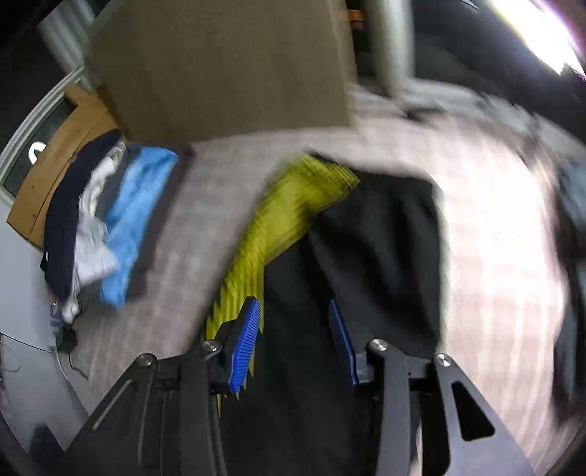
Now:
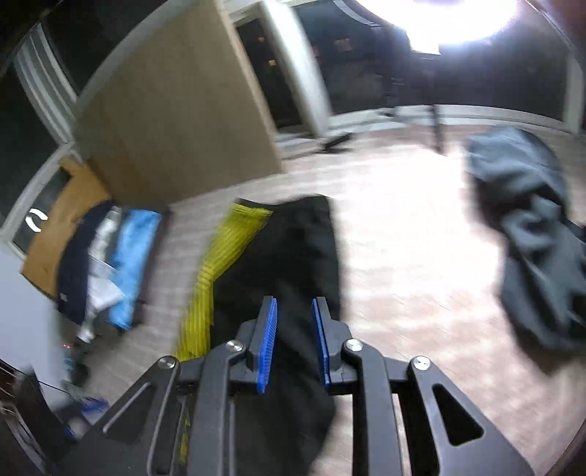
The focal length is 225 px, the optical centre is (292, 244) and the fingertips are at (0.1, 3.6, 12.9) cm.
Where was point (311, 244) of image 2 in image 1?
[414, 235]
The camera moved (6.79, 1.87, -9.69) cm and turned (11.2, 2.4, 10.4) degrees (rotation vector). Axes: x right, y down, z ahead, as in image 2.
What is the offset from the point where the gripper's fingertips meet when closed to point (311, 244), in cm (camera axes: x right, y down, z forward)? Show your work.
Match in image 1: (414, 235)
Lens distortion: too large to triangulate
Depth ≈ 27.4 cm
Right of the camera = (x − centre x) × depth ÷ focal length = (311 − 292) × 27.4 ÷ 225 = 2.3 cm
Down from the camera = (y − centre y) × depth ÷ focal length = (244 − 244) × 27.4 ÷ 225 = 0.0 cm
Offset = (right, down, depth) − fingertips = (2.3, 0.0, 27.4) − (0.1, 3.6, 12.9) = (2.2, -3.6, 14.5) cm
Between the fingers? no
